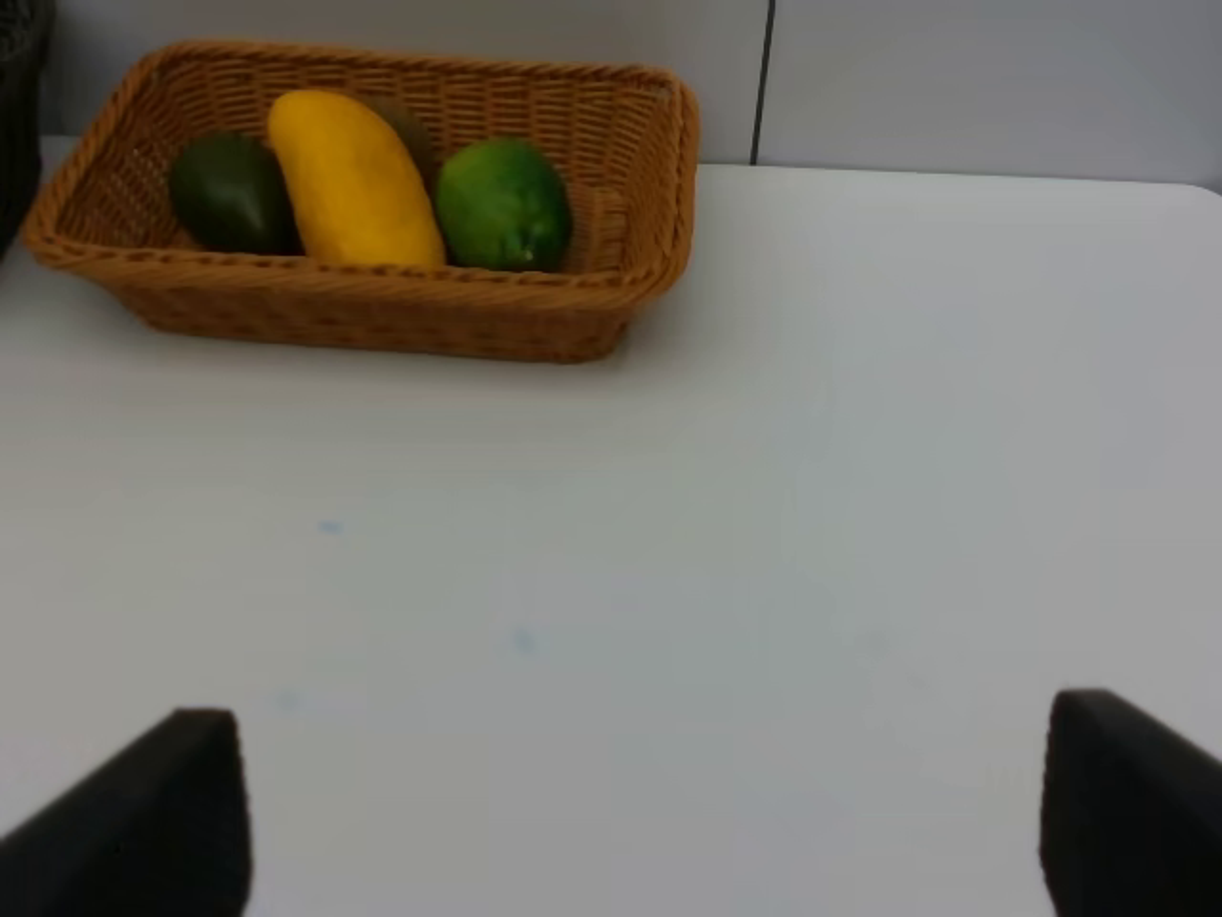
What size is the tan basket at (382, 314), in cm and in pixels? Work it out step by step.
Physical span ~ 28.5 cm
Edge pixels: (47, 179), (693, 221)
Span in the image = sqrt((693 - 47)**2 + (221 - 179)**2) = 647 px
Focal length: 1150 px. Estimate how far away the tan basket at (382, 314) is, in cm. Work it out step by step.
Distance = focal length * physical span / span in the image = 1150 * 28.5 / 647 = 50.7 cm
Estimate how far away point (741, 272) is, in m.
0.595
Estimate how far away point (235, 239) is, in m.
0.544
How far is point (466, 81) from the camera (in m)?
0.600
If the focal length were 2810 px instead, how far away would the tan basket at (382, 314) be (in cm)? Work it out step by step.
Distance = focal length * physical span / span in the image = 2810 * 28.5 / 647 = 123.8 cm
